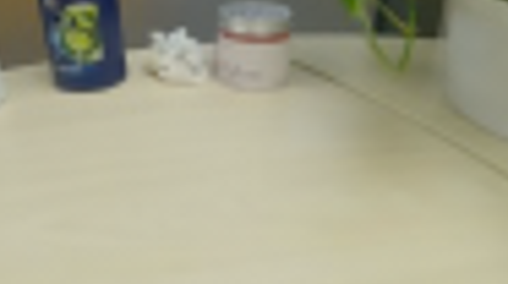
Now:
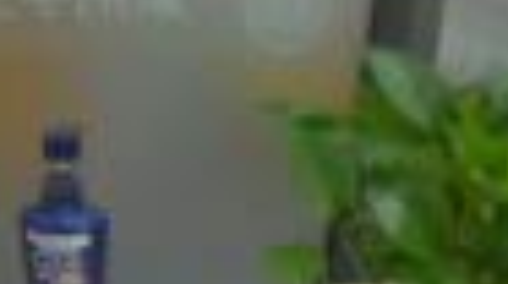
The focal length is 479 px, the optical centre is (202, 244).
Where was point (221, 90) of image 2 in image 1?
out of view
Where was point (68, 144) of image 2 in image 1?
out of view
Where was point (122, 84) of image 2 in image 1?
out of view
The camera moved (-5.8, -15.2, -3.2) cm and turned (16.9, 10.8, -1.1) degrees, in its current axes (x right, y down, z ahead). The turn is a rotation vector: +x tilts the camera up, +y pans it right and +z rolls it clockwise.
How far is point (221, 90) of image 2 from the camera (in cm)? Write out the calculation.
Same point in image 1: out of view, so can't triangulate
Depth ~ 57.3 cm
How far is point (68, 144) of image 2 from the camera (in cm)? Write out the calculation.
Same point in image 1: out of view, so can't triangulate
Depth ~ 37.0 cm
